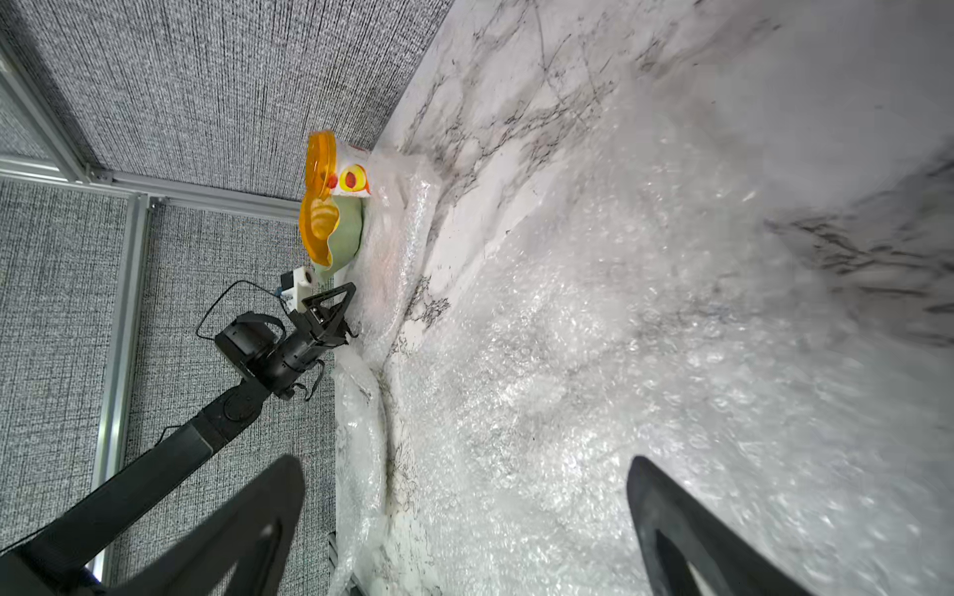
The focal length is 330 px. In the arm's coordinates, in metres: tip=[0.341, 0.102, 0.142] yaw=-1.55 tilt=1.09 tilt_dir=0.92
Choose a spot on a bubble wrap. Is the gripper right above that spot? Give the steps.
Bubble wrap: pixel (641, 330)
Where the gripper would land: (467, 479)
Offset right in the picture ≈ -0.019 m (as if seen from straight overhead; perspective puts the point's pixel right of the landing spot)
Offset up in the picture ≈ 0.041 m
Picture right, in the arm's axes = (cos(yaw), sin(yaw)) = (cos(-1.55), sin(-1.55)) = (0.021, -1.000)
Picture up, in the arm's axes = (-sin(yaw), cos(yaw)) = (1.000, 0.021)
Move = offset right × picture right + offset up × picture up = -0.019 × (0.021, -1.000) + 0.041 × (1.000, 0.021) = (0.041, 0.020) m
New position = tip + move = (0.341, 0.102) + (0.041, 0.020) = (0.382, 0.122) m
Length of the move = √(0.041² + 0.020²) = 0.046 m
Lined up (within 0.02 m)? 0.046 ≥ 0.02, so no
